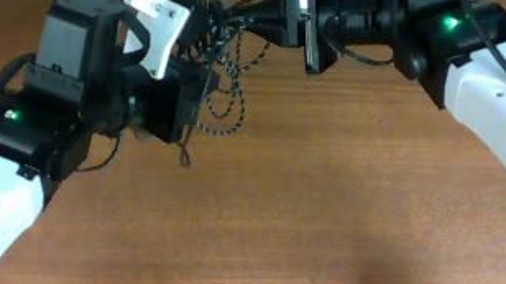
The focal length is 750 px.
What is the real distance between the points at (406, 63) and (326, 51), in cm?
11.9
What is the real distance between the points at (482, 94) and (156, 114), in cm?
28.0
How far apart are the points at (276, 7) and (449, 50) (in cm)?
17.8
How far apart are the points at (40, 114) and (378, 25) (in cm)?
30.4
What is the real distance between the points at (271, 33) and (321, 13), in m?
0.051
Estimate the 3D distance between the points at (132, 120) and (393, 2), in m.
0.249
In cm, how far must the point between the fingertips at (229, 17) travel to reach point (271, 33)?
6.2
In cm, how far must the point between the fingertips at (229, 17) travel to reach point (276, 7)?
7.0
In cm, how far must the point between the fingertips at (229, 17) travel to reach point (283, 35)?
7.6
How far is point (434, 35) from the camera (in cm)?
57.1
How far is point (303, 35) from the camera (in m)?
0.704
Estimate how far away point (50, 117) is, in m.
0.552
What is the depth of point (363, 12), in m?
0.658
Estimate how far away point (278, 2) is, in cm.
68.4
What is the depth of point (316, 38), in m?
0.676
